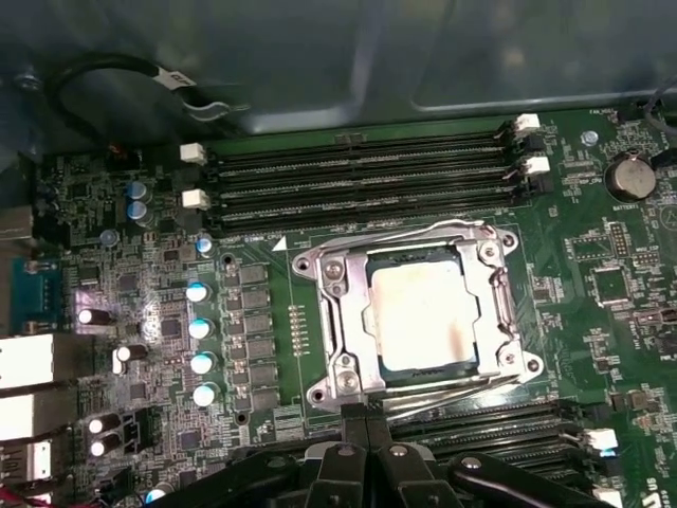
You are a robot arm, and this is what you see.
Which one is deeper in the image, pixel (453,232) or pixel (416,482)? pixel (453,232)
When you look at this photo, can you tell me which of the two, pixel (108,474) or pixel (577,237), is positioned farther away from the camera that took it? pixel (577,237)
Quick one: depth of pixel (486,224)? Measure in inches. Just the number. 7.5
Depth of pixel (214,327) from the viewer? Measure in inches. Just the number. 6.9
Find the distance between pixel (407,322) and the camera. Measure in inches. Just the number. 6.9
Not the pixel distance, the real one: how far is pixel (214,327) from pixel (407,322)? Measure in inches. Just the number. 3.2
